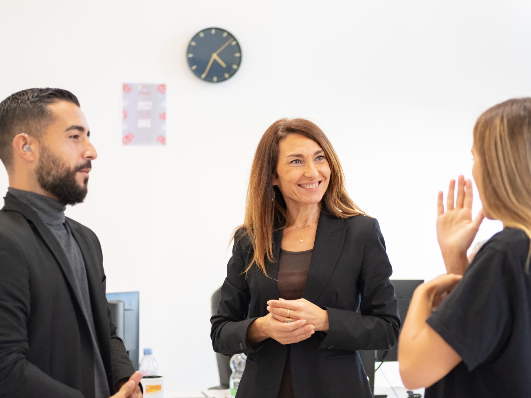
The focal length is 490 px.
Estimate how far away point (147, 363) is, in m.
2.783
